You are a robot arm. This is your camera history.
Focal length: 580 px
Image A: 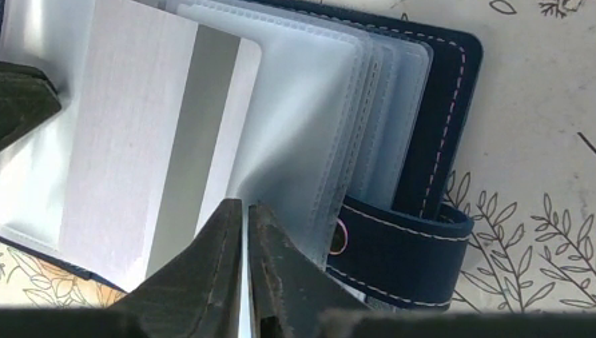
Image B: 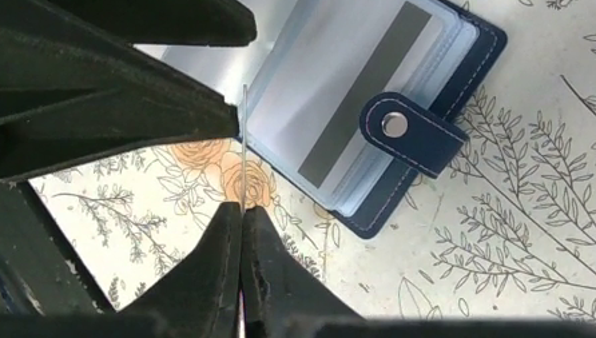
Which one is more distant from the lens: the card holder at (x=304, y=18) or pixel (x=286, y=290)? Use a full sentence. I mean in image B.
Of the card holder at (x=304, y=18) and pixel (x=286, y=290), the more distant from the viewpoint is the card holder at (x=304, y=18).
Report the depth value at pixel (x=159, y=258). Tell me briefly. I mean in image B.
Pixel (x=159, y=258) lies at roughly 12.2 in from the camera.
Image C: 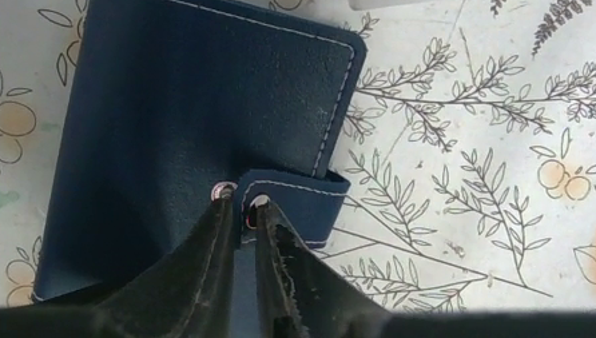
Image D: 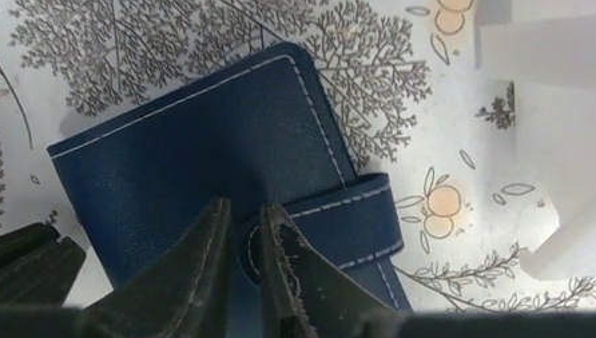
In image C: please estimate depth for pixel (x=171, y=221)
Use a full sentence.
From where the picture was taken, pixel (x=171, y=221) is about 6.3 in away.
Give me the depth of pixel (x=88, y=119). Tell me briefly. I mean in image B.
The camera is separated from pixel (x=88, y=119) by 6.4 in.
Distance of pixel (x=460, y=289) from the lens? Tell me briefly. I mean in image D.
Pixel (x=460, y=289) has a depth from the camera of 7.2 in.
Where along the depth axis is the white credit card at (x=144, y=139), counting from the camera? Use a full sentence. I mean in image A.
In camera coordinates, the white credit card at (x=144, y=139) has a depth of 6.3 in.
